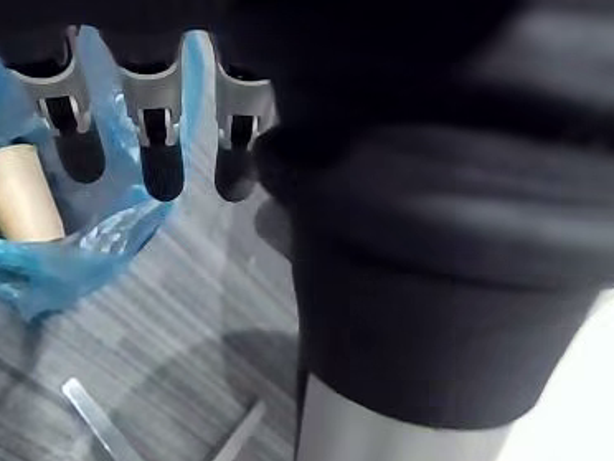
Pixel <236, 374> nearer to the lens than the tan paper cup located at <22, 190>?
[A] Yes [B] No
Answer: B
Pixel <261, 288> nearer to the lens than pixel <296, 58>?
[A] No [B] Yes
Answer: A
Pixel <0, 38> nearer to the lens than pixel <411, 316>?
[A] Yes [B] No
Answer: B
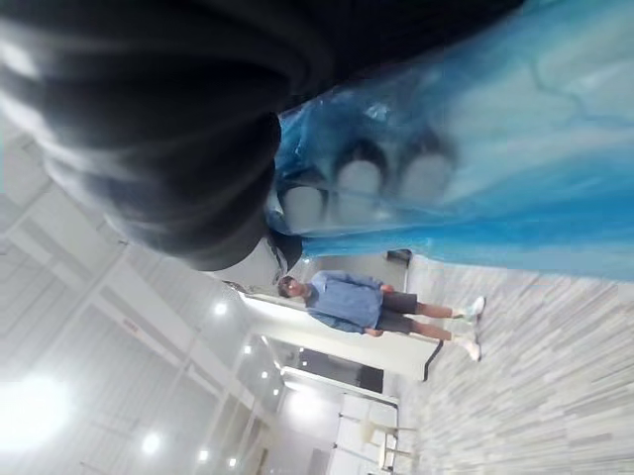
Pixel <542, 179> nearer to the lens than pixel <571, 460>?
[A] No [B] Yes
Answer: B
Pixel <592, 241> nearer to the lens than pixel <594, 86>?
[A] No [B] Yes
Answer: A
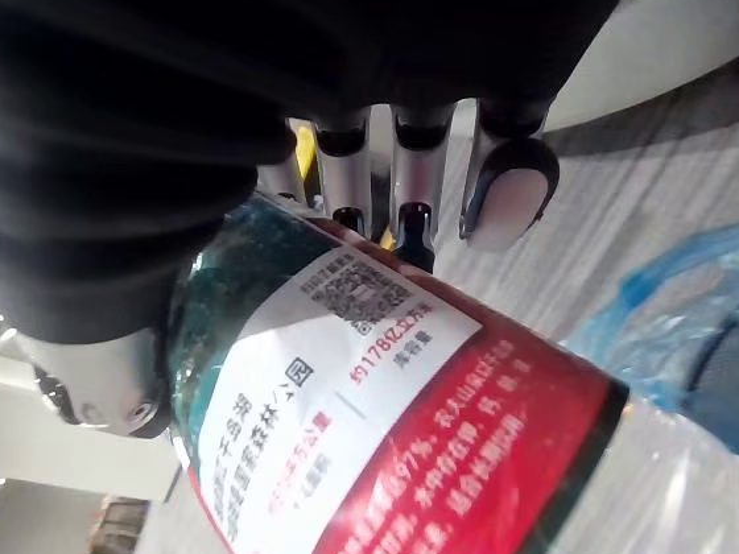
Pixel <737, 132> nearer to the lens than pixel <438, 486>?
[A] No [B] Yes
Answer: A
